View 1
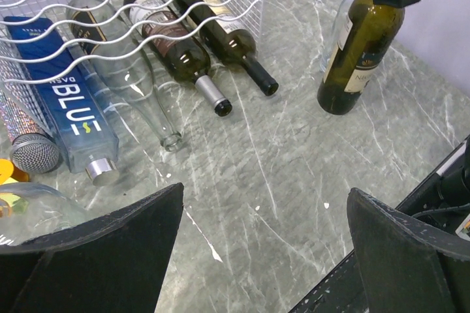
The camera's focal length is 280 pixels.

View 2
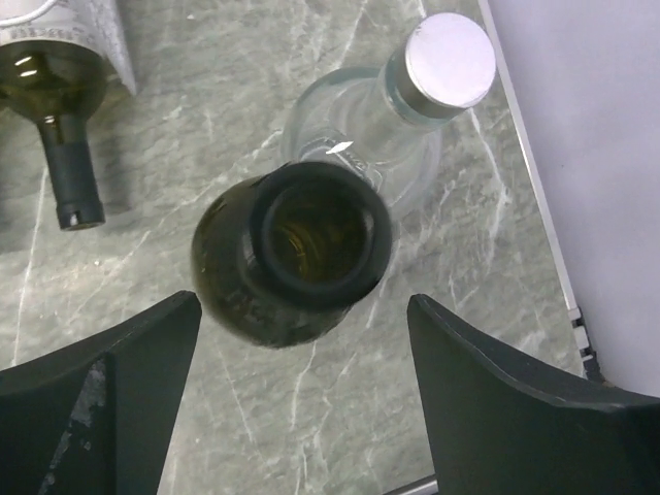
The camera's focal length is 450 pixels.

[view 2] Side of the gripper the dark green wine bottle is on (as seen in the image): left
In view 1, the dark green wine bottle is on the right.
